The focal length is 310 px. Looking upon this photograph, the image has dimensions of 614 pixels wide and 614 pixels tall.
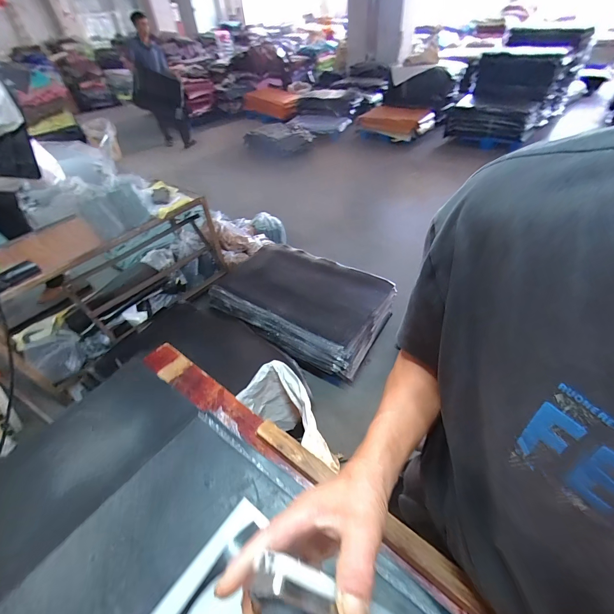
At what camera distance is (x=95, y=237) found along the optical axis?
1695 mm

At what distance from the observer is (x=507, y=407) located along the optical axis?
23.1 cm

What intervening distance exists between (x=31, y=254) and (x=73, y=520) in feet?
5.524

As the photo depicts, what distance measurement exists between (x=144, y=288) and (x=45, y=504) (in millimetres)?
1557

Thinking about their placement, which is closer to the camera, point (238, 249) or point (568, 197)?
point (568, 197)

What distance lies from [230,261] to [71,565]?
1.915 meters

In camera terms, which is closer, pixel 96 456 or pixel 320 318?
pixel 96 456

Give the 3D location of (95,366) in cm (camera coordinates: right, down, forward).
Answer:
(-105.3, 29.6, 155.2)

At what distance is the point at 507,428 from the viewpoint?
23.6 cm

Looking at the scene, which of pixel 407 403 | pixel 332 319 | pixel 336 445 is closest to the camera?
pixel 407 403

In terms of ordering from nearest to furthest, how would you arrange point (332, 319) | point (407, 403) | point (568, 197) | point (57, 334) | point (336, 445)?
point (568, 197), point (407, 403), point (336, 445), point (332, 319), point (57, 334)

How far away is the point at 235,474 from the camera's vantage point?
539mm

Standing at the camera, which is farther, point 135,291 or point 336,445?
point 135,291

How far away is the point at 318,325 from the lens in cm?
151.2

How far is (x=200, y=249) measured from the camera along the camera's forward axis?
2079 millimetres

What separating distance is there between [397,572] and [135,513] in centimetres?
41.0

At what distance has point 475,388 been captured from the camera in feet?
0.857

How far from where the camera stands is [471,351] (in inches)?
10.02

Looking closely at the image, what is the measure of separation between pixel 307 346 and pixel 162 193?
1345 mm

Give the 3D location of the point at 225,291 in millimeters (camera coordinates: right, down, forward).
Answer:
(-460, -89, 1749)

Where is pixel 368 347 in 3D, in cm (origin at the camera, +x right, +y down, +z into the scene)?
(32.1, 21.2, 162.0)

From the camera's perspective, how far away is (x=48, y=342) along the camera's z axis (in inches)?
70.55

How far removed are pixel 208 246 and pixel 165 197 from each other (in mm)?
388
